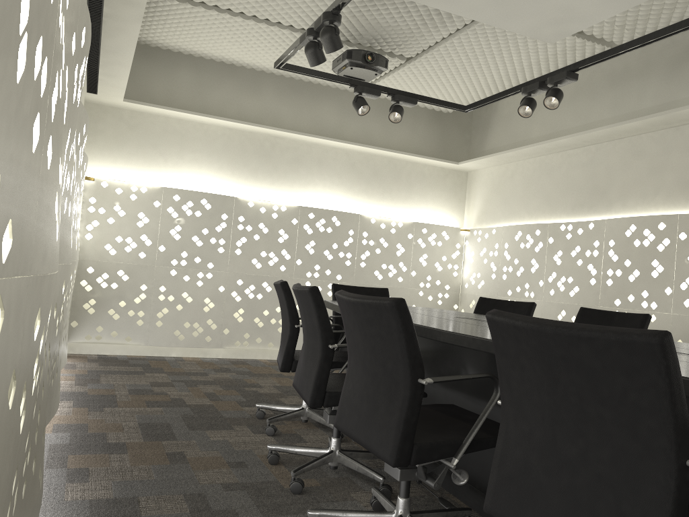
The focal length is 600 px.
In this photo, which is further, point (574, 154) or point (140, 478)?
point (574, 154)

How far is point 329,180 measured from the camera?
5635 millimetres

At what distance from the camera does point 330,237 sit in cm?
548

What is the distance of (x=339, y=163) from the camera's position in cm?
567

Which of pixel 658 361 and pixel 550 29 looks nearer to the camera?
pixel 658 361

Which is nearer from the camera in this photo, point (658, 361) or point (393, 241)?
point (658, 361)

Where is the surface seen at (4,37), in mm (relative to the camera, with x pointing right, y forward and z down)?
(-271, 476, -176)

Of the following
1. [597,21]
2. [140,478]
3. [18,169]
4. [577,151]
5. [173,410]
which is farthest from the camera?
[577,151]

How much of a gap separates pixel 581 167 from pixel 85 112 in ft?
12.4

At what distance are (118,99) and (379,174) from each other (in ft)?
8.04

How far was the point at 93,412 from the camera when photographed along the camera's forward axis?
119 inches

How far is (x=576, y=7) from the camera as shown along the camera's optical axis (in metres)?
2.79

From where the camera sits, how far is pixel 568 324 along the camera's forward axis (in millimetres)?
1100

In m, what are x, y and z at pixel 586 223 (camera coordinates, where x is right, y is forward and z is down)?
(1.88, 4.63, -0.27)

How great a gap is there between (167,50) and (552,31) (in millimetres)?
3288

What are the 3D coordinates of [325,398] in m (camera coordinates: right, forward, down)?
(-0.07, 2.20, 0.51)

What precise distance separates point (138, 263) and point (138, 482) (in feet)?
9.60

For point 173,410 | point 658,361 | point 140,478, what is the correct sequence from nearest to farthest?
1. point 658,361
2. point 140,478
3. point 173,410

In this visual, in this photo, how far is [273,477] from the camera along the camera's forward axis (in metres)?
2.31

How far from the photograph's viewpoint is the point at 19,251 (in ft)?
2.45

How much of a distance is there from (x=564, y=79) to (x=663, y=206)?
1353mm

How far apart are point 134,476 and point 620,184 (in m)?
3.85

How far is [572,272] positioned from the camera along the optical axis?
15.4ft
